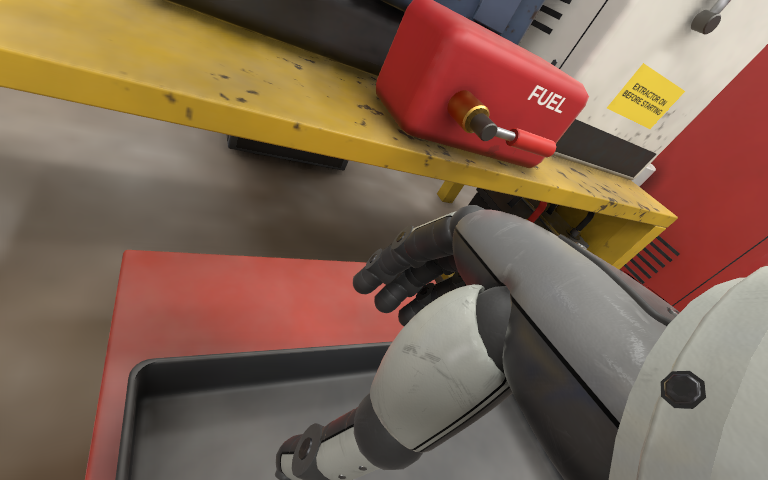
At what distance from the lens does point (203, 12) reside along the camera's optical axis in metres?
0.44

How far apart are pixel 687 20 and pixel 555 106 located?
1.045 ft

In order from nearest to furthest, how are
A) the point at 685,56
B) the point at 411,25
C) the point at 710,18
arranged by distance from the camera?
1. the point at 411,25
2. the point at 710,18
3. the point at 685,56

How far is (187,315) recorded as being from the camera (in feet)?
0.89

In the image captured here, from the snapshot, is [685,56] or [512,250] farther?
[685,56]

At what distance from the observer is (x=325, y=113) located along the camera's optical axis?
392 millimetres

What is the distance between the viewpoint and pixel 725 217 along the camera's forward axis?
3.107 feet

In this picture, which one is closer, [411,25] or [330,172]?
[411,25]

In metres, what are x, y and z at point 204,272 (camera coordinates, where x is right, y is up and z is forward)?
(-0.147, -0.027, 0.304)

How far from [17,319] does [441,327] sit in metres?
0.69

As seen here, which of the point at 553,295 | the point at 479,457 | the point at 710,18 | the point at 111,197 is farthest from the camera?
the point at 111,197

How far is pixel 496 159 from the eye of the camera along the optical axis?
53.1cm

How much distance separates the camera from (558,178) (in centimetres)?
59.9

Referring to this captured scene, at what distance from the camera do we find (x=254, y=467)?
0.22 meters

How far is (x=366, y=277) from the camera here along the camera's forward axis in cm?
17.0

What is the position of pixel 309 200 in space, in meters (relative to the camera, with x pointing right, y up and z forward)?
(-0.204, 0.108, 1.018)

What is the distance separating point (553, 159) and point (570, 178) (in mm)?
67

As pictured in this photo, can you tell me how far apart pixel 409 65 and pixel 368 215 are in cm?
68.2

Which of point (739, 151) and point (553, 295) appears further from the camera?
point (739, 151)

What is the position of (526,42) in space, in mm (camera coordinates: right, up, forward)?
(257, 356, 669)

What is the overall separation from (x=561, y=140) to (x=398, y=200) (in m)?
0.63

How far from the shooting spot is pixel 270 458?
0.730ft

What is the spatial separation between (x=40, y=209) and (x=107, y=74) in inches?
21.93
